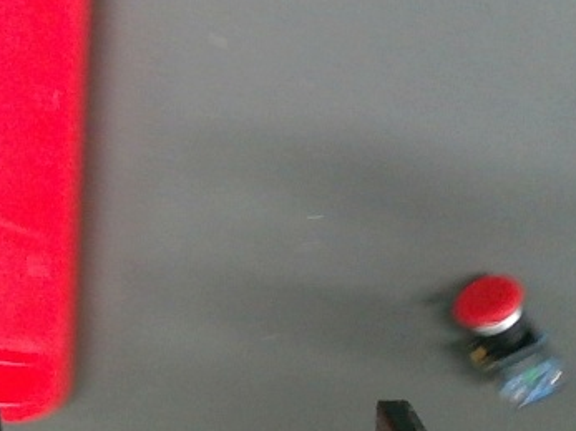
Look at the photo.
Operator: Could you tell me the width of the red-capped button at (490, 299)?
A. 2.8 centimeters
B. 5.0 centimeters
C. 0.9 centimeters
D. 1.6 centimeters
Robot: A. 2.8 centimeters
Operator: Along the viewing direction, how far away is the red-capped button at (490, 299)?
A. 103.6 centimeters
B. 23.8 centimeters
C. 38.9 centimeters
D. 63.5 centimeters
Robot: C. 38.9 centimeters
